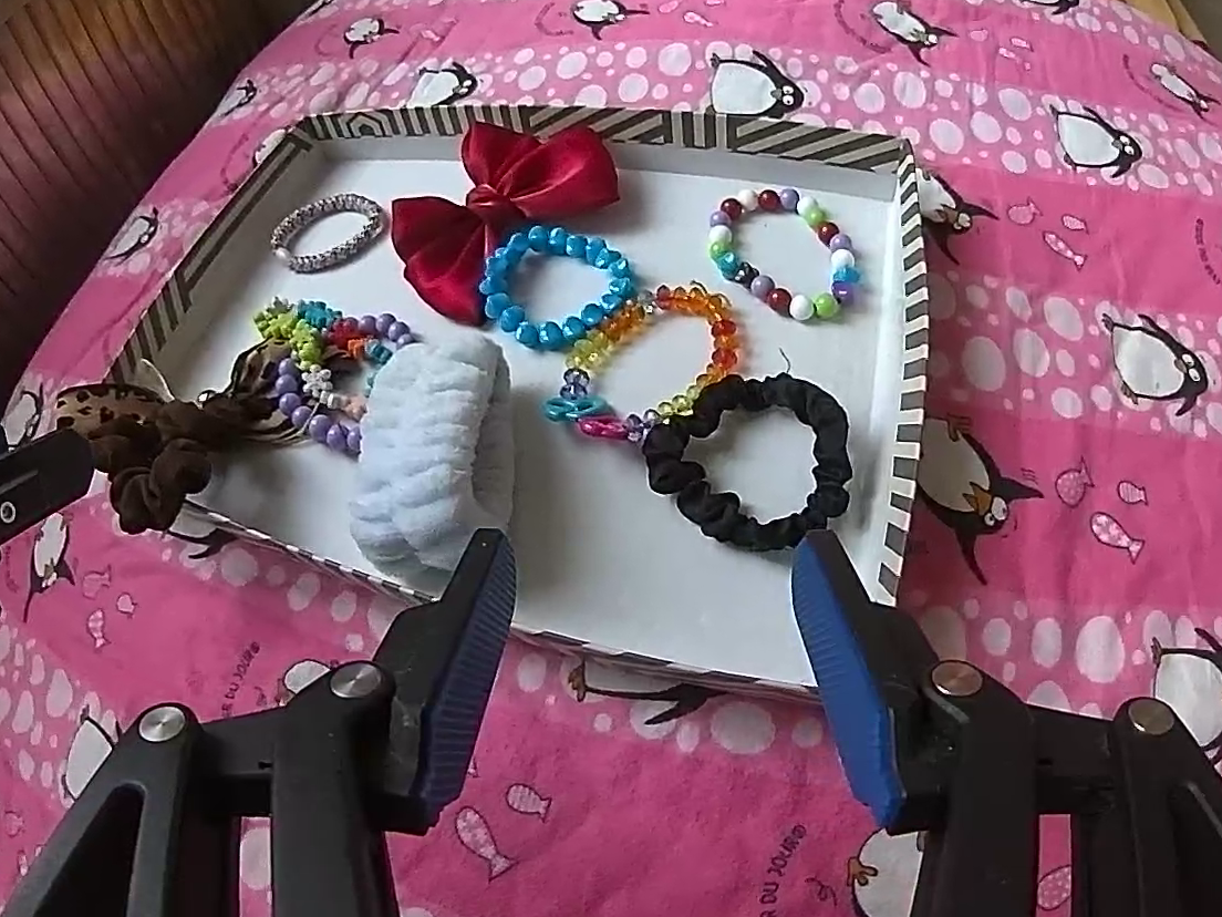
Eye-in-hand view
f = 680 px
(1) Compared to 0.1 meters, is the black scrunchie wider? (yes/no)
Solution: No.
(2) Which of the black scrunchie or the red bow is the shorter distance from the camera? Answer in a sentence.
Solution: It looks like the black scrunchie is nearer.
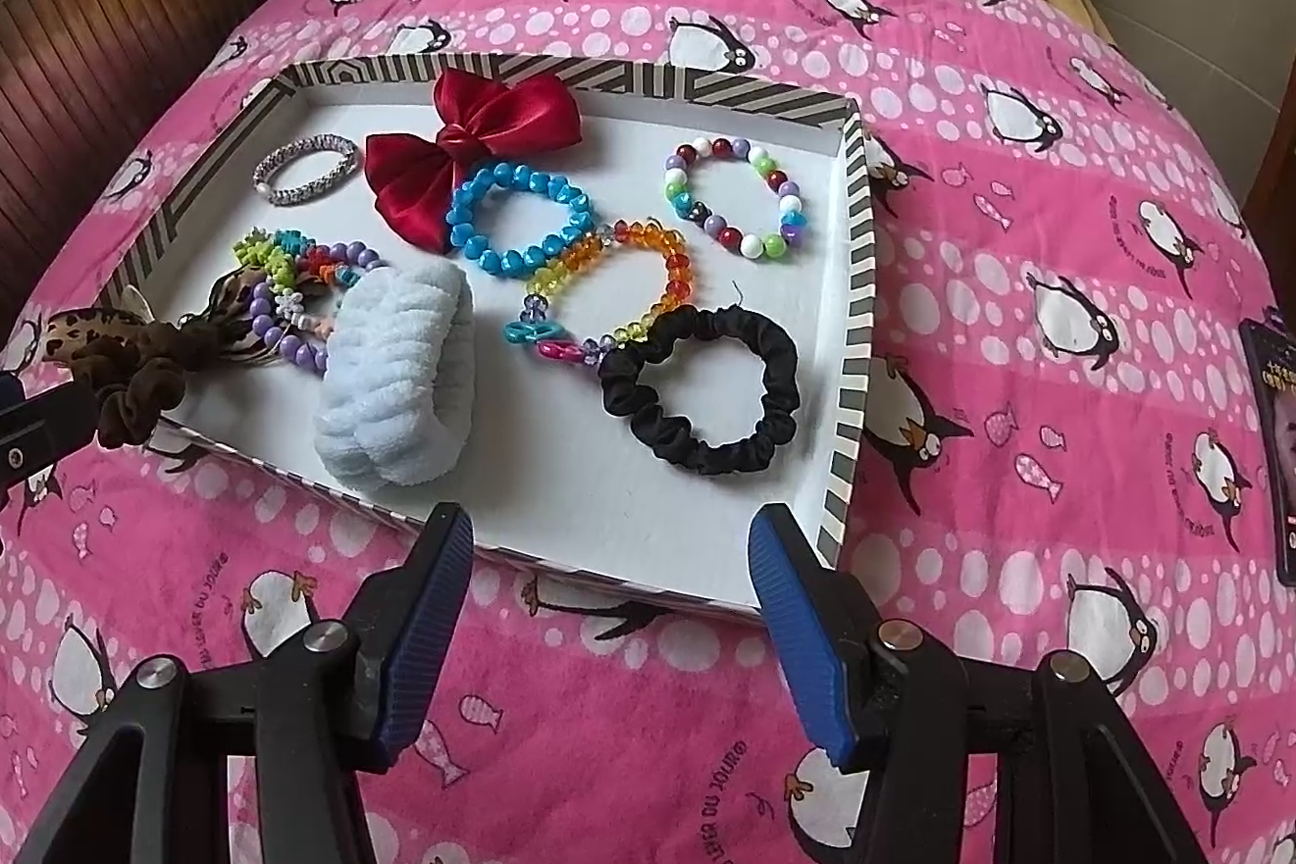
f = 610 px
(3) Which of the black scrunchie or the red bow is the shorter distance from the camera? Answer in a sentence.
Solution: It looks like the black scrunchie is nearer.
